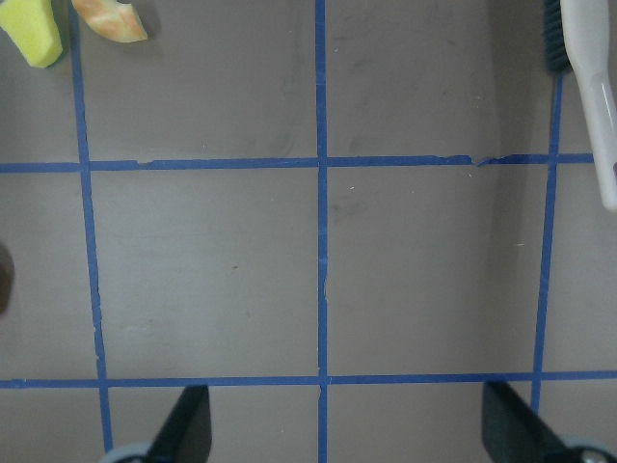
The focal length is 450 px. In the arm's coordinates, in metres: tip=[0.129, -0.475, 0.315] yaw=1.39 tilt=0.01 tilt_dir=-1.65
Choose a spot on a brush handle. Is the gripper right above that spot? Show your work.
Brush handle: pixel (596, 94)
Going straight down, the gripper lands at: (324, 258)
Gap right in the image ≈ 0.238 m
Gap up in the image ≈ 0.154 m
Image right, in the arm's axes = (cos(yaw), sin(yaw)) = (cos(1.39), sin(1.39)) = (0.180, 0.984)
Image up, in the arm's axes = (-sin(yaw), cos(yaw)) = (-0.984, 0.180)
Move = gap right × image right + gap up × image up = 0.238 × (0.180, 0.984) + 0.154 × (-0.984, 0.180) = (-0.109, 0.262) m
Target = tip + move = (0.129, -0.475) + (-0.109, 0.262) = (0.020, -0.213) m
Length of the move = √((-0.109)² + 0.262²) = 0.284 m
Lined up (within 0.02 m)? 0.284 ≥ 0.02, so no
